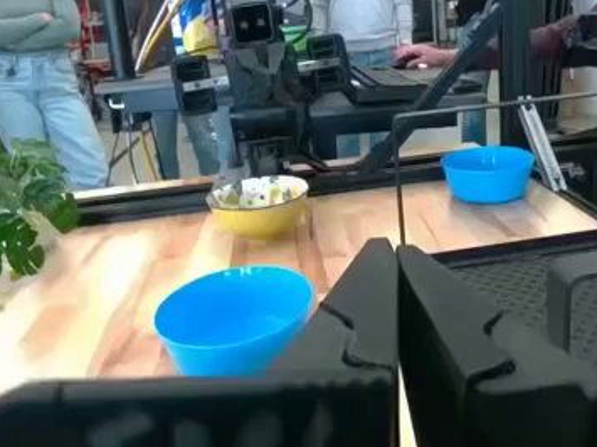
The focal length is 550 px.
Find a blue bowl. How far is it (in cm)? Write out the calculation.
Position in the image: (486, 172)
Opposite edges: (444, 174), (528, 174)
Apparent size = 528 - 444 = 84 px
Actual size: about 12.4 cm
Depth = focal length * actual size / apparent size = 550 * 12.4 / 84 = 81.2 cm
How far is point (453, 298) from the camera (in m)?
0.080
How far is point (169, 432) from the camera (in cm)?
3.6
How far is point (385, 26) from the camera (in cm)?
247.9
